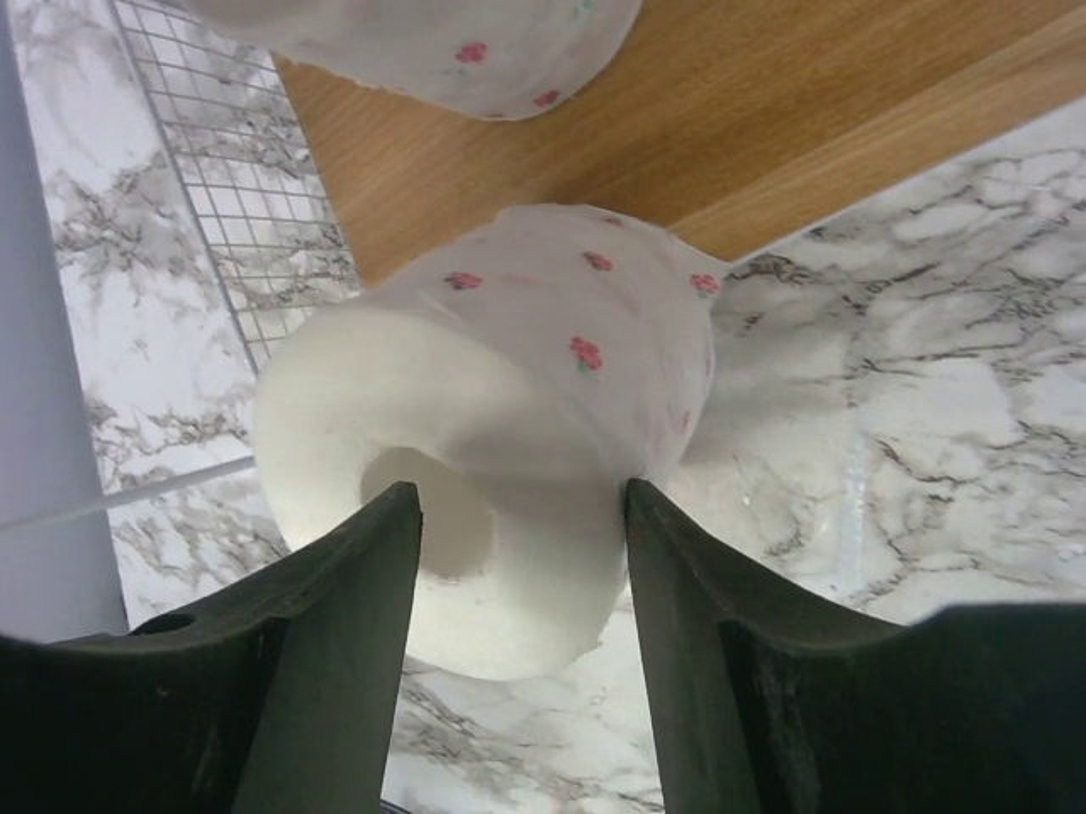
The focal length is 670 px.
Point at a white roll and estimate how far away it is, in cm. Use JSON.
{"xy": [526, 372], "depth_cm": 13.4}
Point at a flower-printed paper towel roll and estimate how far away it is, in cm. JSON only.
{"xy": [496, 60], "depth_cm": 19.6}
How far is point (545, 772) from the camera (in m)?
0.331
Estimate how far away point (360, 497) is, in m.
0.169
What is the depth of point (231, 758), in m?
0.061
